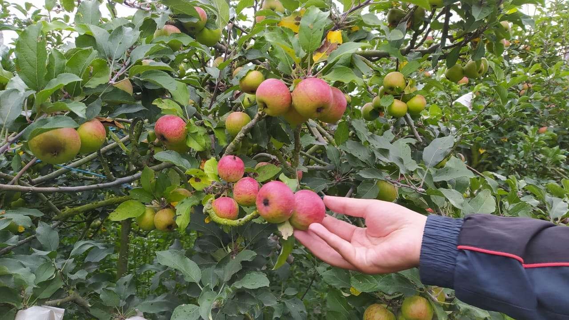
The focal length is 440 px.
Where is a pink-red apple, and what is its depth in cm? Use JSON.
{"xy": [274, 202], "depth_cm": 56.1}
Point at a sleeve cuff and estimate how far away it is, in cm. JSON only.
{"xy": [439, 250], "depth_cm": 60.5}
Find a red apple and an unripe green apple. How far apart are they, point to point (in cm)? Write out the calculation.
Red apple: pixel (307, 209), depth ≈ 60.5 cm
Unripe green apple: pixel (56, 145), depth ≈ 56.9 cm
Difference in the image plane ≈ 33.9 cm
Depth difference = 60.5 - 56.9 = 3.6 cm
Total distance = √(difference in the image plane² + depth difference²) = √(33.9² + 3.6²) = 34.1 cm
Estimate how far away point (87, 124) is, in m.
0.605
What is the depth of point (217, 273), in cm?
66.8
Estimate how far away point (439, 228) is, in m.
0.617
